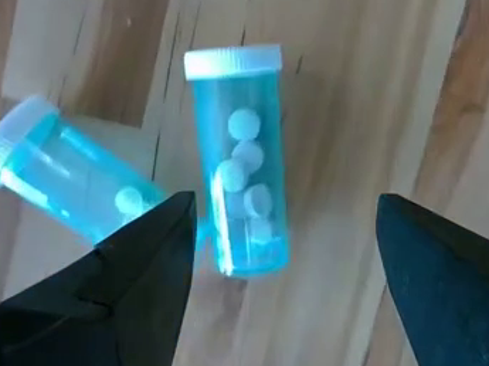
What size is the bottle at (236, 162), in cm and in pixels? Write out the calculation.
Actual size ≈ 6.7 cm
Edges: (232, 46), (241, 276)
Size in the image = √((241 - 232)² + (276 - 46)²) = 230 px
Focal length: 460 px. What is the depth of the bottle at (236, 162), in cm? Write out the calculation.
Depth = focal length × actual size / size in the image = 460 × 6.7 / 230 = 13.4 cm
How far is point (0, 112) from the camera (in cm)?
14.2
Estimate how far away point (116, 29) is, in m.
0.140
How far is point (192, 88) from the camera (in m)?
0.143
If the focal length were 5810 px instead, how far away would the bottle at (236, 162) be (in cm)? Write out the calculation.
Depth = focal length × actual size / size in the image = 5810 × 6.7 / 230 = 169.2 cm
